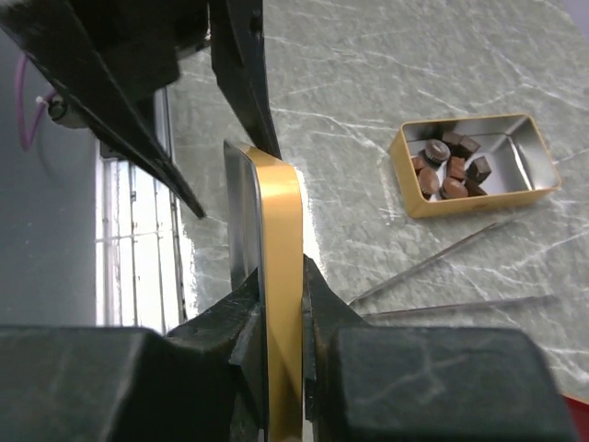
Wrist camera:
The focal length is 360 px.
Measured along its longest side, the tray at x=525, y=175 is about 20.8 cm.
The tray at x=525, y=175 measures 12.6 cm across.
Measured from the camera, the tray at x=525, y=175 is 50.1 cm away.
